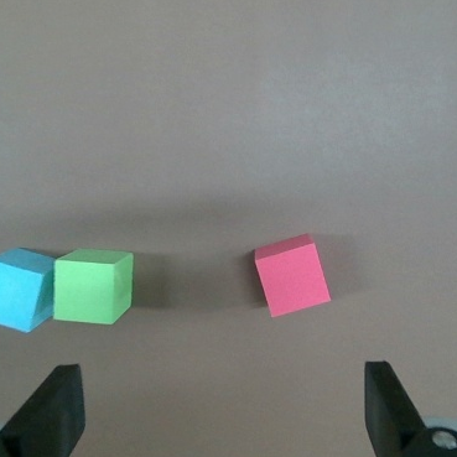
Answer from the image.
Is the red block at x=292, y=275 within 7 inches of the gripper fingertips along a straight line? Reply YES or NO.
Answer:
NO
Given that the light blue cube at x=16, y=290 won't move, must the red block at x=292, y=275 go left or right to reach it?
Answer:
left
